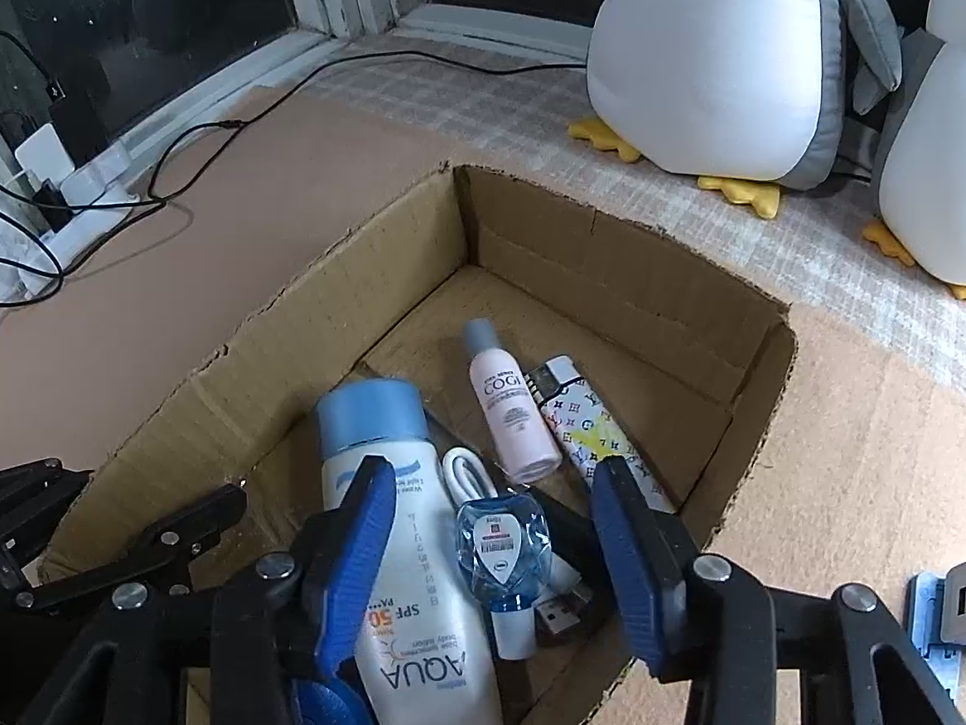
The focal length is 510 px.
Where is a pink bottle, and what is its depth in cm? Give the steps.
Location: (510, 416)
Edge pixels: (482, 412), (529, 389)
Size in pixels = sqrt((529 - 482)^2 + (412 - 389)^2) = 52 px
Actual size ≈ 2.0 cm
Depth = focal length * actual size / size in pixels = 510 * 2.0 / 52 = 19.6 cm
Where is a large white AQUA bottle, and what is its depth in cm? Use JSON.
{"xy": [423, 631], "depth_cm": 14.1}
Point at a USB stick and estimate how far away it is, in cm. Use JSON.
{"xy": [564, 615], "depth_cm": 15.7}
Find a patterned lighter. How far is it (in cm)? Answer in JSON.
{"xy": [589, 424], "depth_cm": 19.2}
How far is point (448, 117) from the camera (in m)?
0.374
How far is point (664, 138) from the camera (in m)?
0.284
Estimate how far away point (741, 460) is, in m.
0.139
